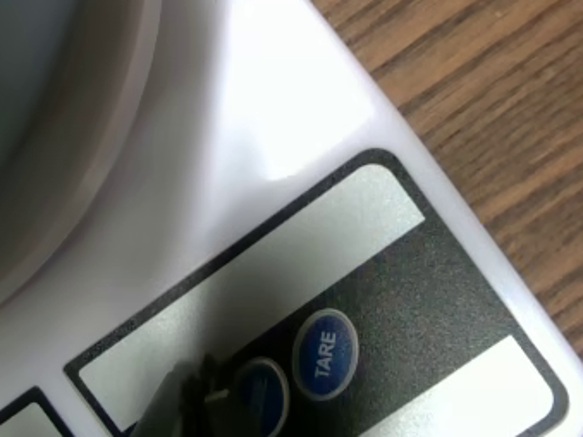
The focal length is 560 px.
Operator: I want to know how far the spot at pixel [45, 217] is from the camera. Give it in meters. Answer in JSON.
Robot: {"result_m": 0.091}
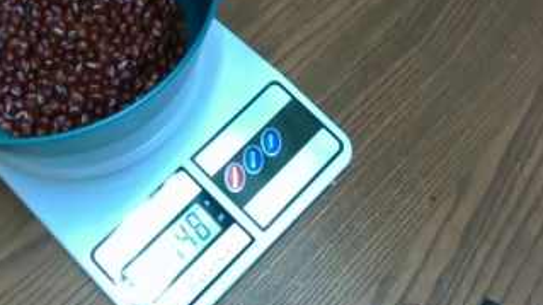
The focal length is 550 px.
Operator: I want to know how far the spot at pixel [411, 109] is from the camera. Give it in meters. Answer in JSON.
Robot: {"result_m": 0.342}
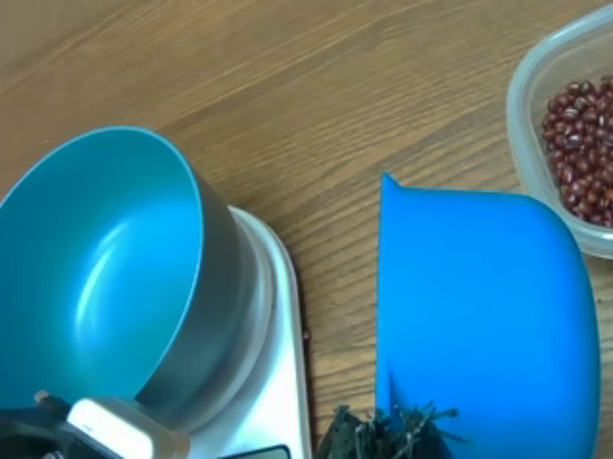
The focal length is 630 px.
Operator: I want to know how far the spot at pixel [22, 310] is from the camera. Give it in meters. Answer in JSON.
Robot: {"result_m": 0.390}
